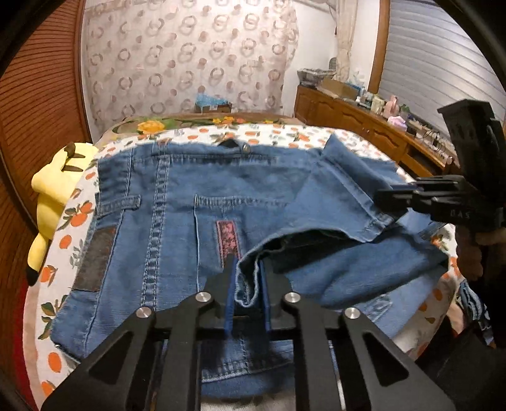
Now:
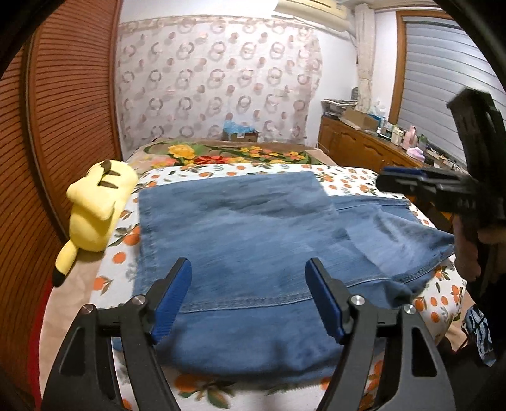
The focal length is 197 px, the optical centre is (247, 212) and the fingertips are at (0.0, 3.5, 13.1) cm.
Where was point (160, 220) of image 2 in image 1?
[110, 193]
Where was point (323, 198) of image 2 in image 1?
[297, 159]
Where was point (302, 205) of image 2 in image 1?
[271, 167]
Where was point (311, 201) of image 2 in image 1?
[282, 162]
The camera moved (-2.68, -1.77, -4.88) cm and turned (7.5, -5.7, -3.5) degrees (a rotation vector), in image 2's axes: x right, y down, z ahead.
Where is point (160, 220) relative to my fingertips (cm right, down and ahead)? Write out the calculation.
Match in image 1: (110, 193)
Lens distortion: too large to triangulate
Estimated depth ≈ 21.5 cm
Right of the camera ≈ -10.2 cm
Down from the camera ≈ 1.0 cm
From the fingertips = (right, down, depth) − fingertips = (-10.2, 1.0, 21.5) − (0.0, 3.5, 13.1) = (-10.2, -2.5, 8.4) cm
Would the fingertips close on that exact spot? no
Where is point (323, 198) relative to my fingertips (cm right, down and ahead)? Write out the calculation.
Match in image 1: (297, 159)
Lens distortion: too large to triangulate
Estimated depth ≈ 27.9 cm
Right of the camera ≈ 11.3 cm
Down from the camera ≈ -2.1 cm
From the fingertips = (right, down, depth) − fingertips = (11.3, -2.1, 27.9) − (0.0, 3.5, 13.1) = (11.3, -5.6, 14.8) cm
Would the fingertips close on that exact spot? no
